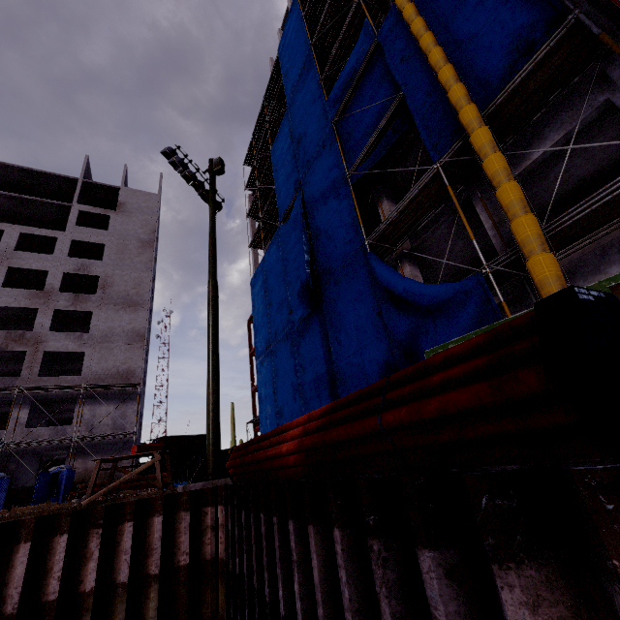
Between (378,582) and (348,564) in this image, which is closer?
(378,582)

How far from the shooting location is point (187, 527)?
6.17 metres

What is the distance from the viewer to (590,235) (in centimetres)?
739

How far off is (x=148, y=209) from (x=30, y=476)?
28589 millimetres

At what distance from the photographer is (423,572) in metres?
1.73

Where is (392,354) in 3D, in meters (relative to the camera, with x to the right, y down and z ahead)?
(2.92, 1.55, 10.93)

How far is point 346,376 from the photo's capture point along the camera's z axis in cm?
1345

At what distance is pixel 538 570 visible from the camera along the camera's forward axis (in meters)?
1.29

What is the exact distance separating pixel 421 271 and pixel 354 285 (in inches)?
149

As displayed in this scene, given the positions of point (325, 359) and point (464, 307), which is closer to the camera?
point (464, 307)

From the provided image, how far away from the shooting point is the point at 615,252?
7.21 metres

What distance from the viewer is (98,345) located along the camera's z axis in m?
28.2

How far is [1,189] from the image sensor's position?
34719 millimetres

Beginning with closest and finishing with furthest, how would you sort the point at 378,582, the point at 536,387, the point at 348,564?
the point at 536,387 → the point at 378,582 → the point at 348,564

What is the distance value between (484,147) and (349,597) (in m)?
8.81

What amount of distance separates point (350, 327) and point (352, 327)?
149 millimetres

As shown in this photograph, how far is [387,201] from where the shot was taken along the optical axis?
14.7 meters

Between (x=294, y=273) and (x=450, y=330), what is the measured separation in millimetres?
11617

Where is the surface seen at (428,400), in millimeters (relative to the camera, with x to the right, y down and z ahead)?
(755, 576, 1973)

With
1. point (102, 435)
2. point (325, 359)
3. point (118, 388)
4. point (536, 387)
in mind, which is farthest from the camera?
point (118, 388)

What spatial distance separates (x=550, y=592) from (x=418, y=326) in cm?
890

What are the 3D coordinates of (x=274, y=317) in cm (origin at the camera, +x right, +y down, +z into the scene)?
(-253, 52, 2222)
